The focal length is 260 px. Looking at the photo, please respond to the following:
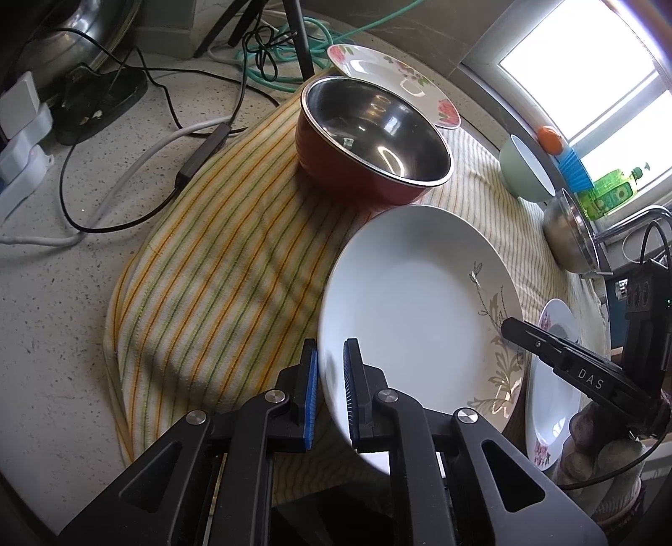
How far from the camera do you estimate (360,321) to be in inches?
5.76

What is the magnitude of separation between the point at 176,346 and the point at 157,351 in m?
0.011

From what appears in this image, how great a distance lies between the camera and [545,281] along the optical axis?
256 mm

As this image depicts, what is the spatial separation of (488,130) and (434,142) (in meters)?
0.411

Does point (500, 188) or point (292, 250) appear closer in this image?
point (292, 250)

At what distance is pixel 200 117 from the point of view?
0.608 ft

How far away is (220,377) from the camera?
4.47 inches

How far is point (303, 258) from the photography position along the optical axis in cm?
14.7

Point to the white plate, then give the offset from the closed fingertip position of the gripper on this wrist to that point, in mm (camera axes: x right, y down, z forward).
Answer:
(412, 303), offset (53, -19, 33)

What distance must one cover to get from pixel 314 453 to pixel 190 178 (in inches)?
7.52

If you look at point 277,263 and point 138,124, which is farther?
point 138,124

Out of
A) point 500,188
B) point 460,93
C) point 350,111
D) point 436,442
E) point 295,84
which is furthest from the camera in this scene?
point 460,93

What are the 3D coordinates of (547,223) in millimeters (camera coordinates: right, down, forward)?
(332, -87, 288)

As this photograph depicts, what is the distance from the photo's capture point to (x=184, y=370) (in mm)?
108

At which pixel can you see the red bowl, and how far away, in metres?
[370, 147], 0.172 metres

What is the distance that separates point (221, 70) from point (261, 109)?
10.5 centimetres

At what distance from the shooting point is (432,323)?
16.7cm

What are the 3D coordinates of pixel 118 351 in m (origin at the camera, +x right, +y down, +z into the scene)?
(-0.112, 0.038, 0.097)

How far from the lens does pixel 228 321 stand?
12.2 centimetres
